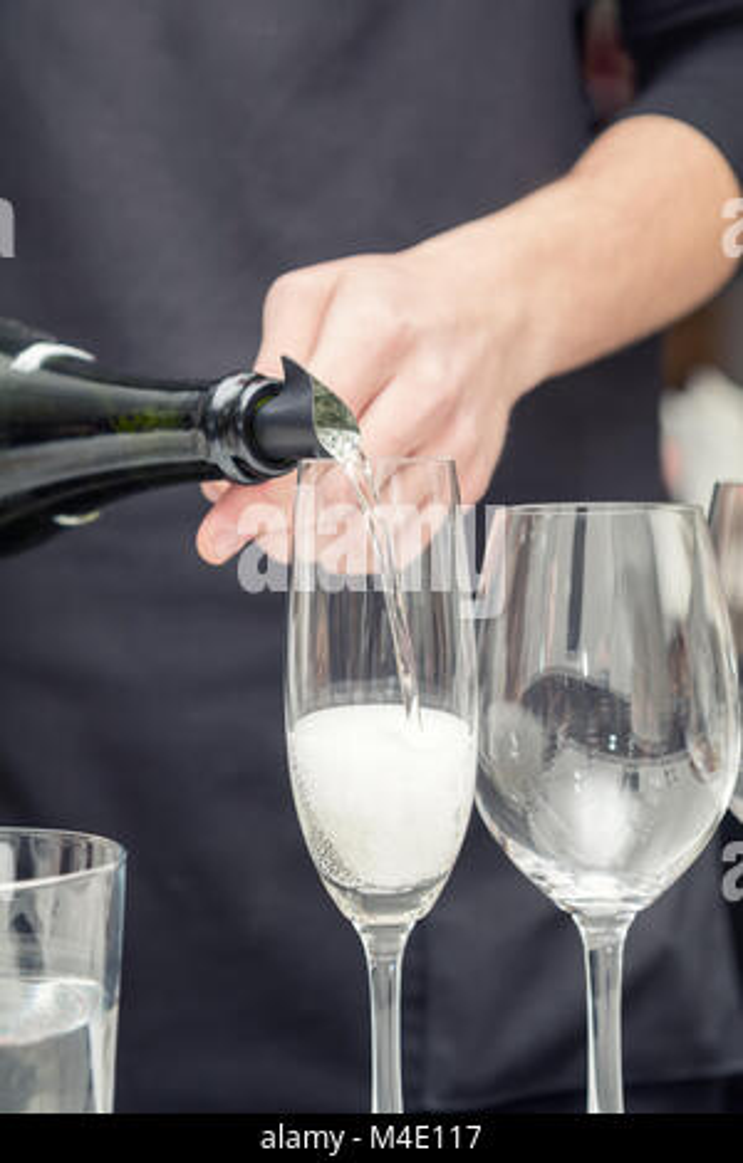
<question>How far is the champagne flute at [365, 713] from where the picture was taken? Answer in centimeters. A rough figure will do. Write numbers in words.</question>
<answer>Seventy-three centimetres</answer>
<question>Could you estimate how far the spot at pixel [464, 275] is from the camera? Answer in centimeters. A rough figure will do. Write numbers in words.</question>
<answer>One hundred two centimetres</answer>
<question>Camera distance of the spot at pixel [501, 592]? Answer in centimeters. A rough figure will do. Write numbers in words.</question>
<answer>Seventy-three centimetres</answer>
<question>What's the depth of the spot at pixel [669, 793] in this frame? Answer in centimeters. A rough figure will do. Write numbers in words.</question>
<answer>Seventy-one centimetres</answer>
